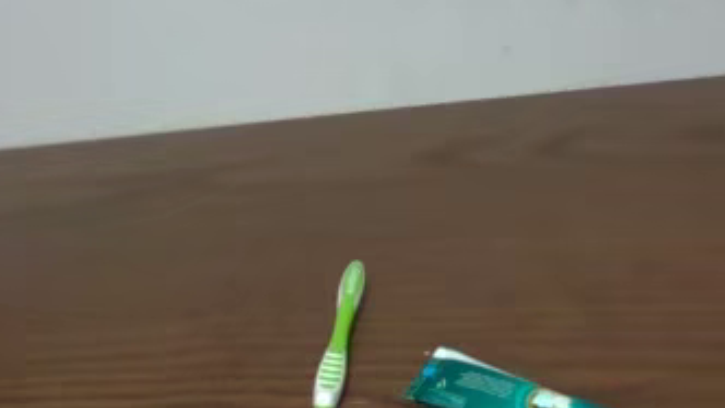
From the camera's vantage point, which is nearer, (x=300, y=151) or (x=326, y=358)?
(x=326, y=358)

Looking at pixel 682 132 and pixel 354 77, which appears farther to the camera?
pixel 354 77

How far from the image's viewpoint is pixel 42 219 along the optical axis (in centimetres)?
55.1

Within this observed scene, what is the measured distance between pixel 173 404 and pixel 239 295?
0.276 feet

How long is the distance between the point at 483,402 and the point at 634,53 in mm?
380

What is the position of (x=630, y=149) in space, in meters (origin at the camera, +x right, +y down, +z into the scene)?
(0.192, -0.039, 0.490)

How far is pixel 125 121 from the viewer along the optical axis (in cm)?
65.2

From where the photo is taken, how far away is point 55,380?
38.8 centimetres

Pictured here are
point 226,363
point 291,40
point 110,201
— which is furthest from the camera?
point 291,40

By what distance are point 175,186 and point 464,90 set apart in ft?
0.81

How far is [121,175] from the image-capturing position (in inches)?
23.29

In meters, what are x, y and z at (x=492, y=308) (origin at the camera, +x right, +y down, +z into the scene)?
(0.069, 0.056, 0.371)

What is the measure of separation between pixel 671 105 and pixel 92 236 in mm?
441

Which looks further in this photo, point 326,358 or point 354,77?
point 354,77

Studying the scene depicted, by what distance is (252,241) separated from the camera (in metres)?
0.47

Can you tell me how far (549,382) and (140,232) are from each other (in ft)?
1.02

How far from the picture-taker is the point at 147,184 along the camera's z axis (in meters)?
0.57

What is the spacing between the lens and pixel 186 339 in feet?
1.30

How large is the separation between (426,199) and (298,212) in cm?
8.9

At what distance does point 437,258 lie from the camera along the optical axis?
419mm

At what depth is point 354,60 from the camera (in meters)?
0.60

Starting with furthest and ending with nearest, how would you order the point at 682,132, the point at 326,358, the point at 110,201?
the point at 110,201 > the point at 682,132 > the point at 326,358

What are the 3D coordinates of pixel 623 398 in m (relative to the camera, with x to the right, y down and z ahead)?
(0.115, 0.086, 0.301)
